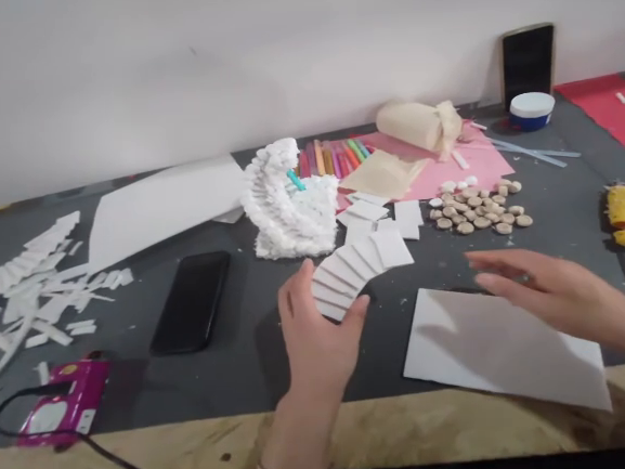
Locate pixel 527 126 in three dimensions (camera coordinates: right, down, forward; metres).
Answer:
(0.345, -0.227, 0.498)

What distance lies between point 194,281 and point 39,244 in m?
0.36

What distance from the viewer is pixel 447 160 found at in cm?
51.1

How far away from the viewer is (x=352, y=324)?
0.36 metres

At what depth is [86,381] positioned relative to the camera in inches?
18.61

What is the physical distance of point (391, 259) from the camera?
14.33 inches

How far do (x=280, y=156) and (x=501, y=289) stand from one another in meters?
0.33

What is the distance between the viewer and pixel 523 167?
18.28 inches

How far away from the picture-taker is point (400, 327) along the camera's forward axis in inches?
15.86

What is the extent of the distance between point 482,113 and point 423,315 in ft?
1.51

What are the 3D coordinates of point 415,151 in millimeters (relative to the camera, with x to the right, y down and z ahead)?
(169, -179, 541)

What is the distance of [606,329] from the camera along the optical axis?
236 mm

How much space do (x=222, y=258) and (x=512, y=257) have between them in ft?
1.29

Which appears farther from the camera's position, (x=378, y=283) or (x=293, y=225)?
(x=293, y=225)

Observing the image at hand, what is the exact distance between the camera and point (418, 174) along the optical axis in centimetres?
50.7

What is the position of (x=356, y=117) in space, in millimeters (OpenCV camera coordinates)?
(81, -285, 608)

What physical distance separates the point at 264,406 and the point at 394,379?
0.14 meters

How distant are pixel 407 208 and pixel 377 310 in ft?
0.60

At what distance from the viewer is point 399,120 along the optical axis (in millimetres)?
516

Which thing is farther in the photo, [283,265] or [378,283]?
[283,265]
